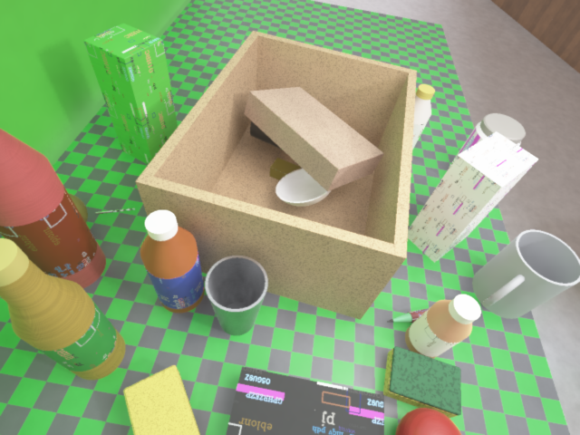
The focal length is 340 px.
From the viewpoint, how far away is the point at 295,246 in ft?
1.269

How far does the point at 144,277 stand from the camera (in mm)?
487

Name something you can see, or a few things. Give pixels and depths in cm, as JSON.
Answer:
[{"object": "bottle", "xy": [58, 317], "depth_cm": 29.1}, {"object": "mug", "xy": [528, 283], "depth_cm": 44.7}]

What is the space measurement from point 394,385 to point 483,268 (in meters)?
0.243

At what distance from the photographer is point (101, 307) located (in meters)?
0.454

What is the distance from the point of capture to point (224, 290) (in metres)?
0.440

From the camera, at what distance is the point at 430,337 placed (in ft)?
1.371

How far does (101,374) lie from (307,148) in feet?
1.268

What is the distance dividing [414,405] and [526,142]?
2.451 meters

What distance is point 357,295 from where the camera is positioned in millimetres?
436

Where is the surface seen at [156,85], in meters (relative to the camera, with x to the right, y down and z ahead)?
(-0.207, -0.204, 0.529)

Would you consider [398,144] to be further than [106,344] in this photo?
Yes

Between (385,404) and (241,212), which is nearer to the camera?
(241,212)

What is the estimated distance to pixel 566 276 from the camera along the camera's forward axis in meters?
0.466

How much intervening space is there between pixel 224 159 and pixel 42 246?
0.316m

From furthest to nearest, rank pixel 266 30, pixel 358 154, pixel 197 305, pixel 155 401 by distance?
pixel 266 30, pixel 358 154, pixel 197 305, pixel 155 401

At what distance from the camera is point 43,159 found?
347mm

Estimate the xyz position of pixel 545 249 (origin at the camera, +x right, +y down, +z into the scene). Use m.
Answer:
(0.368, 0.046, 0.494)
